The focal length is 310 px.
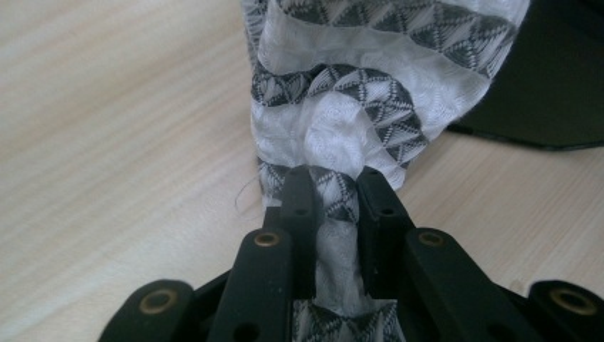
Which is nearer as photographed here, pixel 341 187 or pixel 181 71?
pixel 341 187

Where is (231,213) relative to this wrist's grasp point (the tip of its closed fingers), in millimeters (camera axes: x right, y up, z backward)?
(-38, -9, -9)

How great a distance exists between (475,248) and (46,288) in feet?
0.54

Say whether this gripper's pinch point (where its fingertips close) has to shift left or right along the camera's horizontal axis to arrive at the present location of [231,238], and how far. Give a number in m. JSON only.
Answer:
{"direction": "left", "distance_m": 0.037}

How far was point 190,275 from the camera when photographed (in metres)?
0.11

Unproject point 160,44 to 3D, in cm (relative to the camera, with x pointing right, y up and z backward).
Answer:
(-6.4, 5.7, -13.9)

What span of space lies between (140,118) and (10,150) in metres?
0.05

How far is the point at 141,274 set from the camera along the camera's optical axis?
11.2 centimetres

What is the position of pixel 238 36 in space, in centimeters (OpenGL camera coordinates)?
(-3.0, 6.4, -14.6)

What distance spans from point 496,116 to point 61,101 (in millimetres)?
195

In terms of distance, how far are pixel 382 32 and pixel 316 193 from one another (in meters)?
0.06

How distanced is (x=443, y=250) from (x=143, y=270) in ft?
0.33

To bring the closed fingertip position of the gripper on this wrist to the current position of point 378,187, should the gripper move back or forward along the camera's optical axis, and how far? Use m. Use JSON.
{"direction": "back", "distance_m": 0.028}

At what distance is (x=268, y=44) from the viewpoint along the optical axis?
0.09 m

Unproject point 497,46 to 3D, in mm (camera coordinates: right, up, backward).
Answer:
(60, 39, -95)

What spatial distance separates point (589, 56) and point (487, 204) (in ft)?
0.38

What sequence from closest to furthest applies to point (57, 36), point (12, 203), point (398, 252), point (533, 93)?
point (398, 252) < point (12, 203) < point (57, 36) < point (533, 93)

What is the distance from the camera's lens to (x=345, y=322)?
0.08 metres

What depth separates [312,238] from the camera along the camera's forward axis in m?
0.07

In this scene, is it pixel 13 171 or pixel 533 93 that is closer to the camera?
pixel 13 171

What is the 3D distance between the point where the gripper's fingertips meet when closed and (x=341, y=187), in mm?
26

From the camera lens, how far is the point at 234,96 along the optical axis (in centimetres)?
13.7

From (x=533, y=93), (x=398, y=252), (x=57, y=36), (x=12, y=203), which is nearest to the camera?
(x=398, y=252)

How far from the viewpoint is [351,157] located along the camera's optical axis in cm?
9.0

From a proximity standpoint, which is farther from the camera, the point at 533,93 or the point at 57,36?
the point at 533,93

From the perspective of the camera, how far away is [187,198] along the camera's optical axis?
12.2 centimetres

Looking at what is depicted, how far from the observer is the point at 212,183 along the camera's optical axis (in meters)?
0.12
